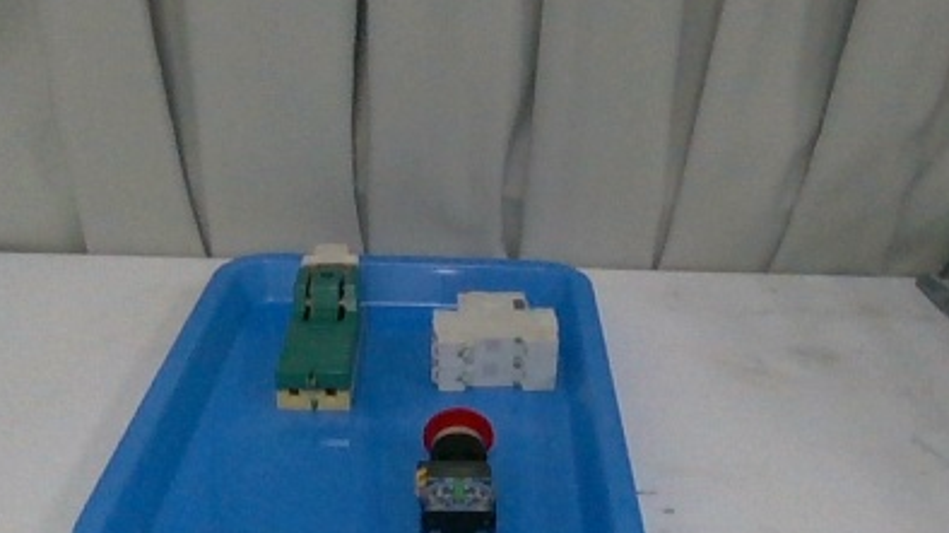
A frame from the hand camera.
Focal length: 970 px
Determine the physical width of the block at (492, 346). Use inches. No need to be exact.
Looks like 3 in.
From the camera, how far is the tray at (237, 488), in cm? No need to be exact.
Roughly 51 cm.
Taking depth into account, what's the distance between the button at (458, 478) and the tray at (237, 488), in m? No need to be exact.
Estimated: 0.12 m.
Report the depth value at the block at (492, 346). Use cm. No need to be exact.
58 cm from the camera.
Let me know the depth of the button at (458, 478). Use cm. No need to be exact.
Close to 47 cm.
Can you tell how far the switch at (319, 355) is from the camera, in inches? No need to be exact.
23 in or so.
